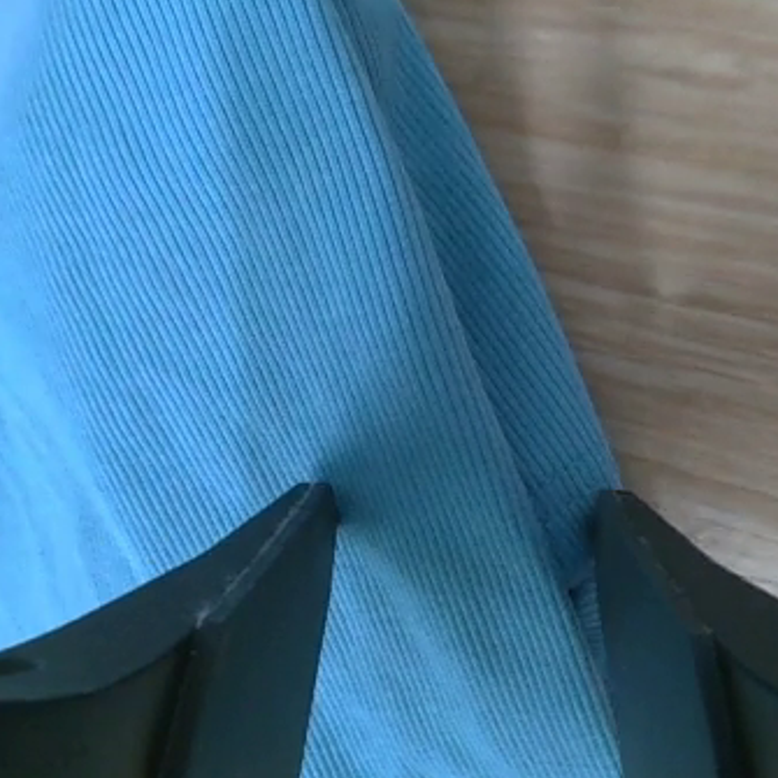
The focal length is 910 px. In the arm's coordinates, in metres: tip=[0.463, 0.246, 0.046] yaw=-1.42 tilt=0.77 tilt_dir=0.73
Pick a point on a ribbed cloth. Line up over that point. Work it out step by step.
Ribbed cloth: pixel (154, 247)
Going straight down, the gripper lands at: (457, 505)
Offset right in the image ≈ -0.044 m
Offset up in the image ≈ 0.041 m
Image right, in the arm's axes = (cos(yaw), sin(yaw)) = (cos(-1.42), sin(-1.42)) = (0.150, -0.989)
Image up, in the arm's axes = (-sin(yaw), cos(yaw)) = (0.989, 0.150)
Move = offset right × image right + offset up × image up = -0.044 × (0.150, -0.989) + 0.041 × (0.989, 0.150) = (0.034, 0.050) m
New position = tip + move = (0.463, 0.246) + (0.034, 0.050) = (0.497, 0.296) m
Distance to move = √(0.034² + 0.050²) = 0.060 m
Lined up to begin with (within 0.02 m)? 0.060 ≥ 0.02, so no
